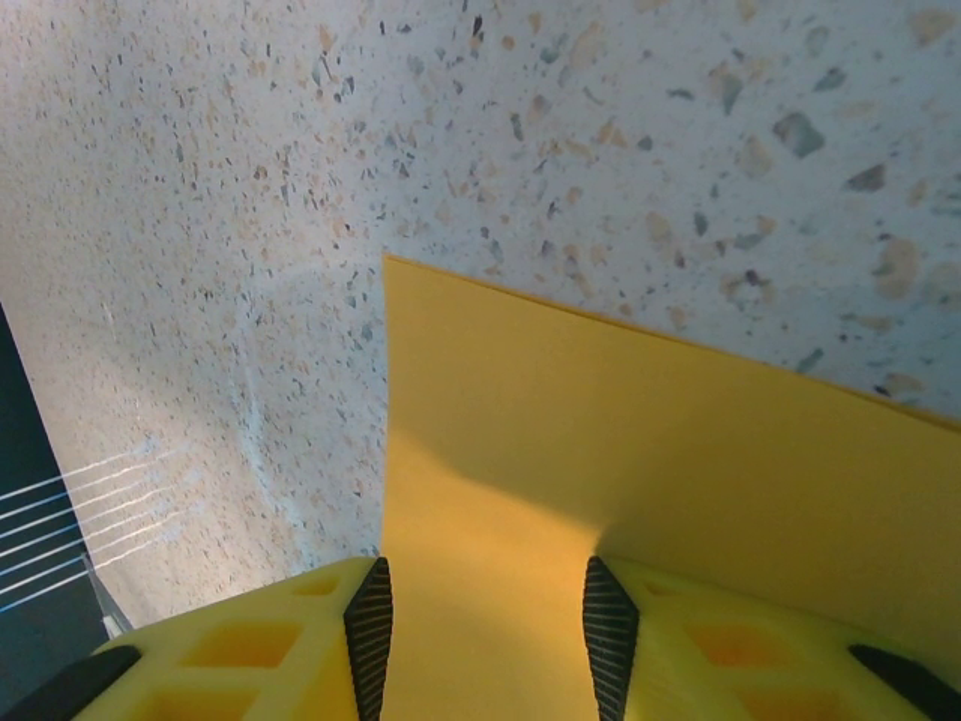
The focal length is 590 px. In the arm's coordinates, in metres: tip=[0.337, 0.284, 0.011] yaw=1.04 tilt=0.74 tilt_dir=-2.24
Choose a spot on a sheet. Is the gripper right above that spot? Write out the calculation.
Sheet: at (601, 436)
Going straight down, the gripper lands at: (532, 552)
Error right in the image: about 0.012 m
Error up in the image: about 0.027 m
Image right, in the arm's axes = (cos(yaw), sin(yaw)) = (cos(1.04), sin(1.04)) = (0.506, 0.862)
Image up, in the arm's axes = (-sin(yaw), cos(yaw)) = (-0.862, 0.506)
Move = error right * image right + error up * image up = 0.012 * (0.506, 0.862) + 0.027 * (-0.862, 0.506) = (-0.017, 0.024) m
Goal = tip + move = (0.337, 0.284) + (-0.017, 0.024) = (0.320, 0.308) m
Length of the move = sqrt((-0.017)^2 + 0.024^2) = 0.029 m
Lined up (within 0.02 m)? 0.029 >= 0.02, so no
